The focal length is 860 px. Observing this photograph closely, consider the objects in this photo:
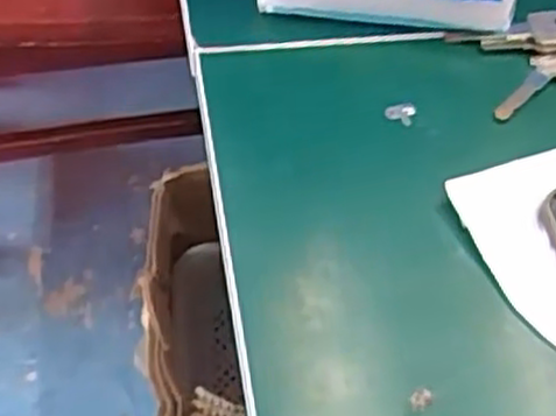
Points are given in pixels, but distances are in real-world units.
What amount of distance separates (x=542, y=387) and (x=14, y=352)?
2.927 feet

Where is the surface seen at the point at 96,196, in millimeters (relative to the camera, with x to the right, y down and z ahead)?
(-273, -18, 1301)

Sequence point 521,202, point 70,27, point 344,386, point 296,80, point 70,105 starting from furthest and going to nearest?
point 70,105 > point 70,27 > point 296,80 > point 521,202 > point 344,386

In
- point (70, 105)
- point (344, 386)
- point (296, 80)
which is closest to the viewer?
point (344, 386)

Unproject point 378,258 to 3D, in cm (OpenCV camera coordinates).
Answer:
(4.5, 2.2, 38.6)

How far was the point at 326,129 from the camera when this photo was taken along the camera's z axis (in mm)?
430

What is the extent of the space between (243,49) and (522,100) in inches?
5.97

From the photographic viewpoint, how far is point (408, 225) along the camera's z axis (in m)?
0.397

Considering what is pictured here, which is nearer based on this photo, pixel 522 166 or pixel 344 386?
pixel 344 386

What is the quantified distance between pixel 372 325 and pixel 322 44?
0.173 metres

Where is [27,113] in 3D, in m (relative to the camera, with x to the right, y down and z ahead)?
(-0.380, -0.144, 1.306)

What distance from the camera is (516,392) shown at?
0.356 m

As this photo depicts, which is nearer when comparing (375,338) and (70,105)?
(375,338)

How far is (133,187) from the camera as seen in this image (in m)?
1.300

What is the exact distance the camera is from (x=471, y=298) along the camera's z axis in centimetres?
38.0

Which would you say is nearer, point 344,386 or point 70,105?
point 344,386

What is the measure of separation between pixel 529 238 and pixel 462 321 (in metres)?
0.057

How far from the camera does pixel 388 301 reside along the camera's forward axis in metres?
0.374

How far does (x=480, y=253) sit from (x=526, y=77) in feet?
0.391

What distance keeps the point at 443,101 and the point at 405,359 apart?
152mm

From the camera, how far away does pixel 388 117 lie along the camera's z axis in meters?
0.440

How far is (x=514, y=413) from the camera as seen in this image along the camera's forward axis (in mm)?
350

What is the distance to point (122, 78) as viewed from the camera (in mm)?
1261
